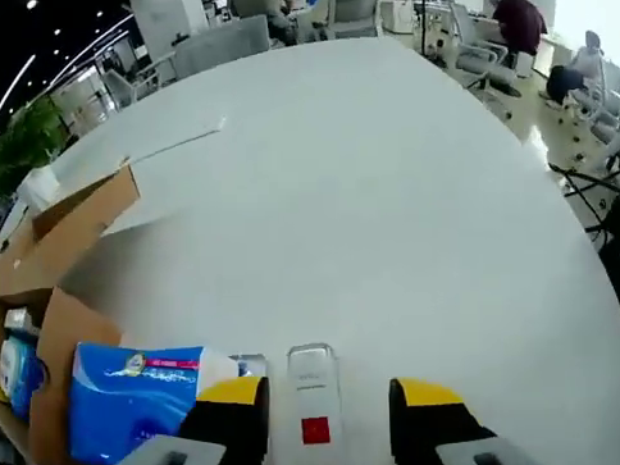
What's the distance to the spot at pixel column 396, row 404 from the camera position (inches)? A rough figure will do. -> 3in
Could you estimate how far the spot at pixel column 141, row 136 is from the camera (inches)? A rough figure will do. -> 22in
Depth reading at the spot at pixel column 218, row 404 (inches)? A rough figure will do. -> 3in
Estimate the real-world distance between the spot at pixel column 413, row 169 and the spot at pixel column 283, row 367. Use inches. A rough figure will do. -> 9in
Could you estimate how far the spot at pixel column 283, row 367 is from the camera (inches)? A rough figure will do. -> 7in
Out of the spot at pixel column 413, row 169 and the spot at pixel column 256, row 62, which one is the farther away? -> the spot at pixel column 256, row 62
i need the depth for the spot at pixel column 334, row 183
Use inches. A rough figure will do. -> 11in
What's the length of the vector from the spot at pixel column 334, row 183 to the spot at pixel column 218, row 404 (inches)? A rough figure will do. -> 9in
